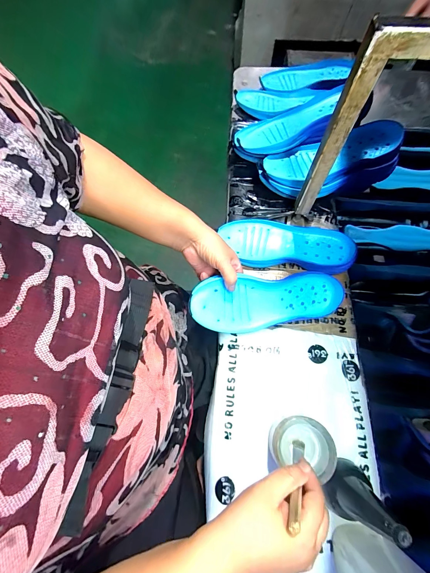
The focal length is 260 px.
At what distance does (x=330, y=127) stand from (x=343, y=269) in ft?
0.808

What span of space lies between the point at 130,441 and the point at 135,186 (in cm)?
32.5

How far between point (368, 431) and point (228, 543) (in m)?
0.283

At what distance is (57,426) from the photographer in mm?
178

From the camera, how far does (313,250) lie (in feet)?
1.701

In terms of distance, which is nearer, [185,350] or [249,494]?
[249,494]

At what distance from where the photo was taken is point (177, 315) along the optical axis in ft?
1.534

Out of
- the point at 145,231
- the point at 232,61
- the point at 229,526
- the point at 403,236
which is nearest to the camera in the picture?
the point at 229,526

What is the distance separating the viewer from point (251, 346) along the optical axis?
465 mm

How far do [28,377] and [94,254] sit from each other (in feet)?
0.341

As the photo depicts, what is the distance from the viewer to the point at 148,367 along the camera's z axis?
0.973 feet

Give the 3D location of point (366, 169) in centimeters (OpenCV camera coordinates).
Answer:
(29.9, -23.2, 52.1)

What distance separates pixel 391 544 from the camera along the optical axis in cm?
32.7

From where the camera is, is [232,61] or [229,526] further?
[232,61]

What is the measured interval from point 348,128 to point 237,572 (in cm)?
50.0

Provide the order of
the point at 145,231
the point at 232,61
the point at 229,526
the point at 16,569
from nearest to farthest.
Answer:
the point at 16,569 < the point at 229,526 < the point at 145,231 < the point at 232,61

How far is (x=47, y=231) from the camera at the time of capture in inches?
7.05

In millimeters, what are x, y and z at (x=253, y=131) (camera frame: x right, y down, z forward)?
(87, -348, 593)

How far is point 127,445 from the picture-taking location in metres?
0.268

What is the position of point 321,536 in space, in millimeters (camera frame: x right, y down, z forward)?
(104, 244, 257)

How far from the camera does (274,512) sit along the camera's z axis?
253 millimetres

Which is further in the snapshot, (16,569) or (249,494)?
(249,494)

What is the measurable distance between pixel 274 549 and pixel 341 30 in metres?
1.853
